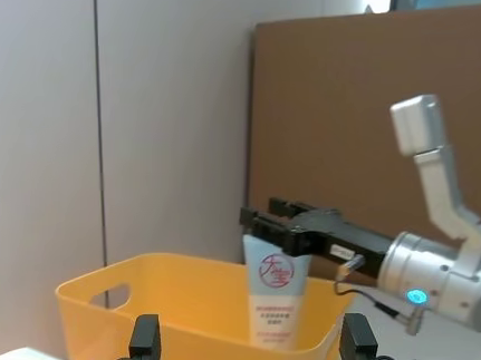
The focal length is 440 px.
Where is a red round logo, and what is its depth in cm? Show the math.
Position in the image: (276, 271)
Edge pixels: (259, 270), (294, 270)
Apparent span = 294 - 259 = 35 px
Real span ≈ 3.8 cm
Depth = focal length · real span / apparent span = 440 · 3.8 / 35 = 47.8 cm
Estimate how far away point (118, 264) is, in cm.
57.3
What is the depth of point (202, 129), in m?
0.773
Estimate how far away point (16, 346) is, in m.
0.482
